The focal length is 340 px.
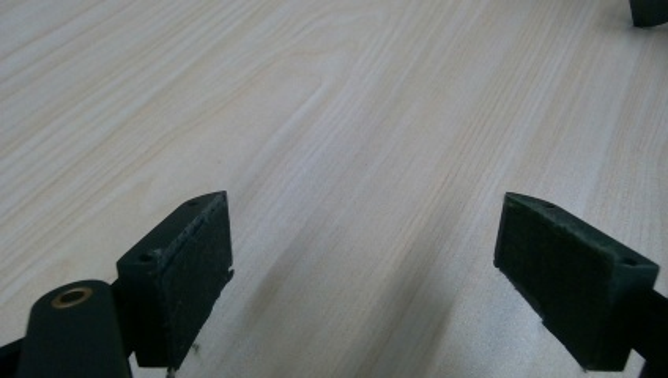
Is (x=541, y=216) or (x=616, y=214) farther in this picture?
(x=616, y=214)

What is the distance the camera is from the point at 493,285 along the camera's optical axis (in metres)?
0.121

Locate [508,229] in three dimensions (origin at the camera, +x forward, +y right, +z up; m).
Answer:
(0.091, 0.046, -0.011)

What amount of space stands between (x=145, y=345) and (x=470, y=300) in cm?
10.0

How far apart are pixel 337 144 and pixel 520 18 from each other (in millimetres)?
132

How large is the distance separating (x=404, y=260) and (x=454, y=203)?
0.032 meters

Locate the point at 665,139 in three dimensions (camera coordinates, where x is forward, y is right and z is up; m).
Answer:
(0.150, 0.146, 0.022)

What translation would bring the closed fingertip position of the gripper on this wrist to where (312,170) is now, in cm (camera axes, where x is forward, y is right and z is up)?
(2.8, -1.8, 1.5)

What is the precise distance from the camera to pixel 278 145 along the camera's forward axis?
147mm

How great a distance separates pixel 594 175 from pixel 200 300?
0.513 ft

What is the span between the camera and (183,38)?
177 mm

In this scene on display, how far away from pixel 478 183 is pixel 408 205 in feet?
0.102

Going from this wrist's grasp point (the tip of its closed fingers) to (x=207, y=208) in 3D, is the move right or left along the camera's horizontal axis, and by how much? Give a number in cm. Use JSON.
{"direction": "left", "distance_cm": 4.1}

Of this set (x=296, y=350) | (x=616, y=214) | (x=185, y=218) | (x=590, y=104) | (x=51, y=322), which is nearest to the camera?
(x=51, y=322)

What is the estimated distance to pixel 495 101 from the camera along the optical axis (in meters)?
0.159

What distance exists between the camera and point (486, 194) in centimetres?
13.7

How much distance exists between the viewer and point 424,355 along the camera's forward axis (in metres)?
0.111

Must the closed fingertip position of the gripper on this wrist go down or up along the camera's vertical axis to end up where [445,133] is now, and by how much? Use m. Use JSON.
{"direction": "up", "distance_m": 0.032}

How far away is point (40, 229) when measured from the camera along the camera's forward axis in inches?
5.08

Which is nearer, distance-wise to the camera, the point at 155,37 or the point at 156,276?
the point at 156,276

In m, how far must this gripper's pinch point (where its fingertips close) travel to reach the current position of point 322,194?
0.028

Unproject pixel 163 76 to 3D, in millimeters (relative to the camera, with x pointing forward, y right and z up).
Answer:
(164, -83, 55)

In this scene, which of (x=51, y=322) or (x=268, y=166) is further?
(x=268, y=166)

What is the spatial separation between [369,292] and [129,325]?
0.249 feet

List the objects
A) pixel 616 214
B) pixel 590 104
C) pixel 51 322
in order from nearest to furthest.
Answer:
pixel 51 322 → pixel 616 214 → pixel 590 104

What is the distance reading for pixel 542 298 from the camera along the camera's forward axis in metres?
0.079

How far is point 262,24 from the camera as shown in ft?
0.598
